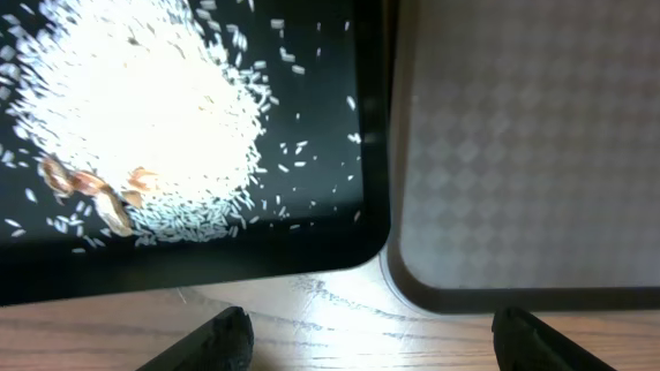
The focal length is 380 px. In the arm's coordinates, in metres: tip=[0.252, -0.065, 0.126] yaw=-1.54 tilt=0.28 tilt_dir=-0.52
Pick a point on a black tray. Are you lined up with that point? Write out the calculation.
Black tray: at (45, 273)
Going straight down, the gripper lands at: (334, 201)
Gap right in the image ≈ -0.157 m
Gap up in the image ≈ -0.032 m
Image right, in the arm's axes = (cos(yaw), sin(yaw)) = (cos(-1.54), sin(-1.54)) = (0.031, -1.000)
Image up, in the arm's axes = (-sin(yaw), cos(yaw)) = (1.000, 0.031)
Move = gap right · image right + gap up · image up = -0.157 · (0.031, -1.000) + (-0.032) · (1.000, 0.031) = (-0.037, 0.156) m
Target = tip + move = (0.252, -0.065) + (-0.037, 0.156) = (0.215, 0.091) m
Distance to move = √((-0.037)² + 0.156²) = 0.160 m
Lined up (within 0.02 m)? 0.160 ≥ 0.02, so no
